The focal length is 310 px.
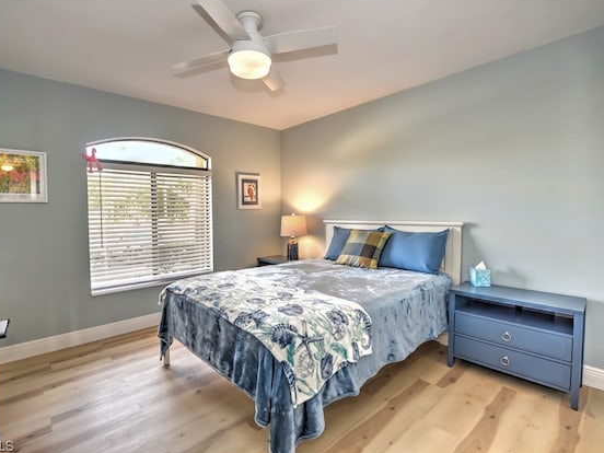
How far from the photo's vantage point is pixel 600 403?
216cm

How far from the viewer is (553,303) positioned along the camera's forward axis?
2.22 m

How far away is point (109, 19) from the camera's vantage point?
198cm

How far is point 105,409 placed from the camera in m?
2.00

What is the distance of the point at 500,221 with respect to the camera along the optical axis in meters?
2.75

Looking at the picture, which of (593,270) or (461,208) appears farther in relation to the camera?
(461,208)

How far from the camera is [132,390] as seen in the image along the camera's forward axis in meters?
2.23

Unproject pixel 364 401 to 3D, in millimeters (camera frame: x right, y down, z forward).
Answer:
(422, 1185, 2148)

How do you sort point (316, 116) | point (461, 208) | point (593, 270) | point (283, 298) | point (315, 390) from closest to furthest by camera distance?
point (315, 390) < point (283, 298) < point (593, 270) < point (461, 208) < point (316, 116)

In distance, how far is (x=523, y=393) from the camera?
226 cm

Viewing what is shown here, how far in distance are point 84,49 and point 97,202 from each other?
143 centimetres

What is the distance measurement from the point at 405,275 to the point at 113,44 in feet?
9.65

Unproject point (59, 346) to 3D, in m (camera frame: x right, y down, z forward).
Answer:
(-2.29, 1.13, 2.86)

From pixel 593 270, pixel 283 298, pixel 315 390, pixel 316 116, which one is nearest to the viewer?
pixel 315 390

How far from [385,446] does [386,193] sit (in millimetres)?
2454

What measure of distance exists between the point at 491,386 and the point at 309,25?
2.86 metres

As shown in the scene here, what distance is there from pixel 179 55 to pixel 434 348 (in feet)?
11.1

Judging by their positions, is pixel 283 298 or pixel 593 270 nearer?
pixel 283 298

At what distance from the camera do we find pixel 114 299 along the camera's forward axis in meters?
3.22

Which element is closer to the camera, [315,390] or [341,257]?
[315,390]

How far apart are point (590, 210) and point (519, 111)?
93cm

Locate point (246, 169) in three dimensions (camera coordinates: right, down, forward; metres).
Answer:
(-0.78, -0.80, 4.32)

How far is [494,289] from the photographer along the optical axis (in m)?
2.60
